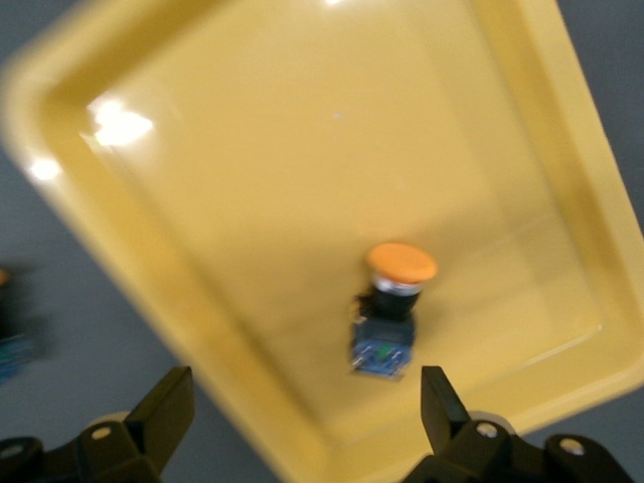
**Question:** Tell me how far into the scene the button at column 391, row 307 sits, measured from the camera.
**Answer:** Looks like 22.7 cm.

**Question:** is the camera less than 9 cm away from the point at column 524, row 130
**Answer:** No.

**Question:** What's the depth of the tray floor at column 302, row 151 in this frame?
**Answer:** It's 22.5 cm away.

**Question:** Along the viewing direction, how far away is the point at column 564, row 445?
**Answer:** Approximately 9.5 cm.

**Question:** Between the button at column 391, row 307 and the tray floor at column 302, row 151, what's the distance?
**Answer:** ~10.4 cm

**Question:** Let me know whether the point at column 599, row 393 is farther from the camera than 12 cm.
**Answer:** Yes.

